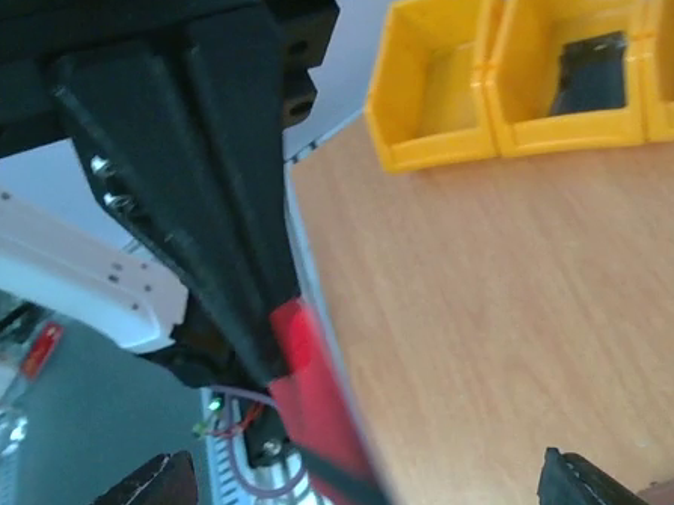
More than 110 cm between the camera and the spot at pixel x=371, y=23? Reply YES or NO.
NO

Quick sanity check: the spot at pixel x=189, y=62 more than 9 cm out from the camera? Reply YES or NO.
YES

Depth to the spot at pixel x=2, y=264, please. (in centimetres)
Somewhere near 38.5 cm.

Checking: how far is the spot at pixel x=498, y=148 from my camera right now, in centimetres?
Somewhere near 51.8 cm.

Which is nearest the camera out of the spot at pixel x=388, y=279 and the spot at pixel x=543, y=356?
Looks like the spot at pixel x=543, y=356.

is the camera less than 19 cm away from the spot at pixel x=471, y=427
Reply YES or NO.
NO

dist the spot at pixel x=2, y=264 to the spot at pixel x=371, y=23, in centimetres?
About 48.1 cm apart.

